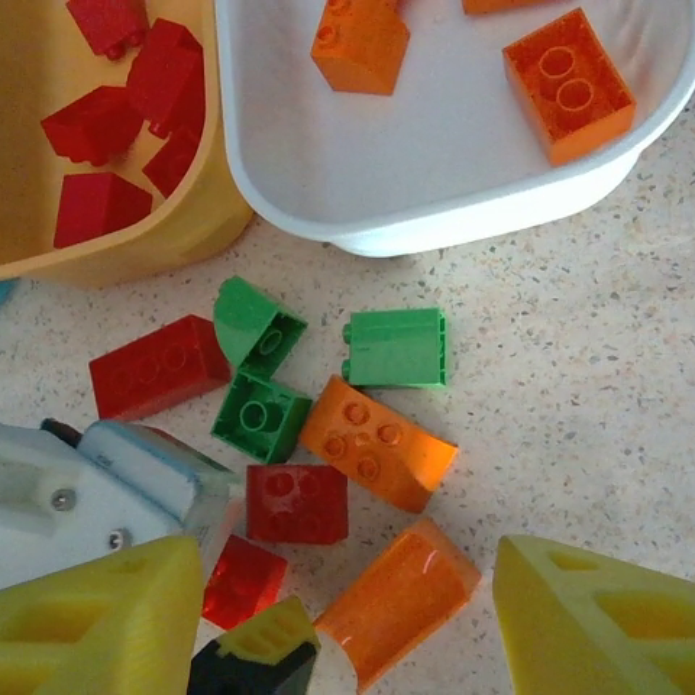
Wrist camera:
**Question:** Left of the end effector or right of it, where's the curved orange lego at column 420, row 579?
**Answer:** right

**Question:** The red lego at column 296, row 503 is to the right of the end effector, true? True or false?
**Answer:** false

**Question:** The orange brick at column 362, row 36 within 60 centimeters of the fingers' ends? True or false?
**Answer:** true

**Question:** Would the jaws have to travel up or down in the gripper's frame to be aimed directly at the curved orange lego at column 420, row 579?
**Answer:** down

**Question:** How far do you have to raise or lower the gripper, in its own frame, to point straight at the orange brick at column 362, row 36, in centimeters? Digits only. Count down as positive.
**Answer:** -8.7

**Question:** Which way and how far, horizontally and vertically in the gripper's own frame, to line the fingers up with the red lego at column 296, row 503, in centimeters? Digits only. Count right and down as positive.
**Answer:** (-1.9, 8.6)

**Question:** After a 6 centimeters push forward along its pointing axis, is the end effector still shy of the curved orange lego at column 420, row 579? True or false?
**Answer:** true

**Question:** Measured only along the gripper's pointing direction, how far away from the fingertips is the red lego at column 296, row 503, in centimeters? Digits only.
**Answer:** 11.4

